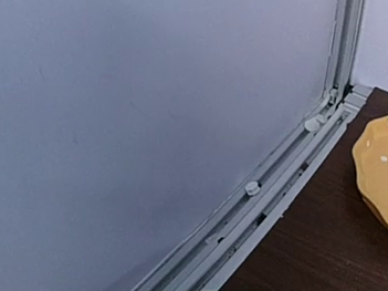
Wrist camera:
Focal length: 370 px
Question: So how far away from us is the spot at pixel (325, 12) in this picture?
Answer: 16.0 inches

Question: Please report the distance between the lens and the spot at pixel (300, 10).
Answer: 13.9 inches

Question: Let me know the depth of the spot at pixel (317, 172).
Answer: 15.0 inches

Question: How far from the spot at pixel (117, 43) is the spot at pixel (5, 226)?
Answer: 4.8 inches

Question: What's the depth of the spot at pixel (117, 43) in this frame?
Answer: 8.0 inches

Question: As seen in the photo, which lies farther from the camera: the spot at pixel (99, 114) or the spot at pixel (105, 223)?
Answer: the spot at pixel (105, 223)

